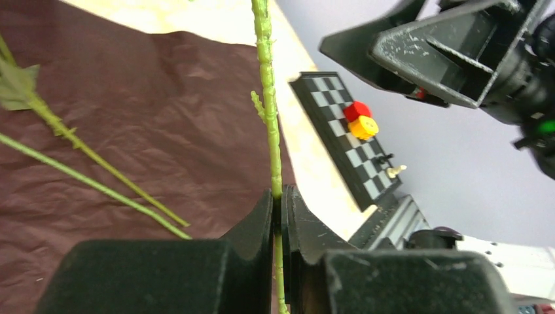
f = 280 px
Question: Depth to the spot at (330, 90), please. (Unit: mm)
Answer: 645 mm

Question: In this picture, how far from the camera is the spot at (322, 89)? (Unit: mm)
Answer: 626 mm

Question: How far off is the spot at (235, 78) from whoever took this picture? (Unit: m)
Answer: 0.48 m

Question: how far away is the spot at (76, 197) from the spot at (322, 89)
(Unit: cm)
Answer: 50 cm

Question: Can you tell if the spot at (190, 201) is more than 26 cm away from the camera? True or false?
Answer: True

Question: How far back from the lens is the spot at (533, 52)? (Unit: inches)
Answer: 9 in

